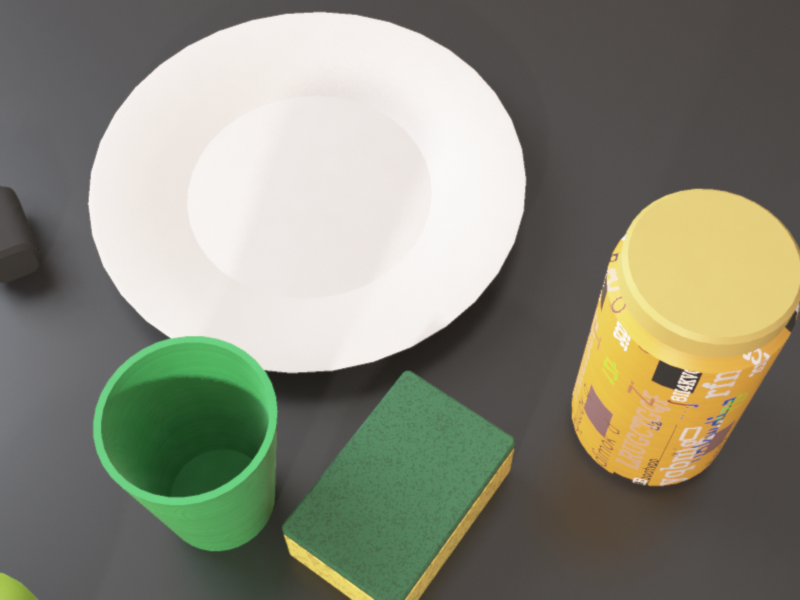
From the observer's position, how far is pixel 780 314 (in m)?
0.424

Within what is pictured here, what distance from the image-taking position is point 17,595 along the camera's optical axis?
47.7cm

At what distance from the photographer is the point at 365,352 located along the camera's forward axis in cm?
56.2

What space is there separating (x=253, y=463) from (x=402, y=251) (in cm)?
18.6

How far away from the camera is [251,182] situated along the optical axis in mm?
629

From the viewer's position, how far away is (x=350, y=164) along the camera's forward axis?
0.634m

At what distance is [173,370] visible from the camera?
0.494 m

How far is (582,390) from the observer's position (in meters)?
0.525

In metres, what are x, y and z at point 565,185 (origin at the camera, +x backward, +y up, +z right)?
(-0.630, 0.062, 0.090)

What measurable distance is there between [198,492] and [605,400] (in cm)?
19.4

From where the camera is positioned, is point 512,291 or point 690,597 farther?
point 512,291

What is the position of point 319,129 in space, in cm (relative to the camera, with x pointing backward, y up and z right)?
(-64.6, 9.5, -4.5)

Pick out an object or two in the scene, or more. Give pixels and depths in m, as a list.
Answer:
- jar (684, 333): 0.422 m
- cup (193, 438): 0.539 m

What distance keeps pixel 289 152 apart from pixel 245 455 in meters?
0.178

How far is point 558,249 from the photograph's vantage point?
2.002 ft

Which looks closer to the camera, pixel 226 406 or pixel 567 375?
pixel 226 406

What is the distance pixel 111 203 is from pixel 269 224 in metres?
0.083
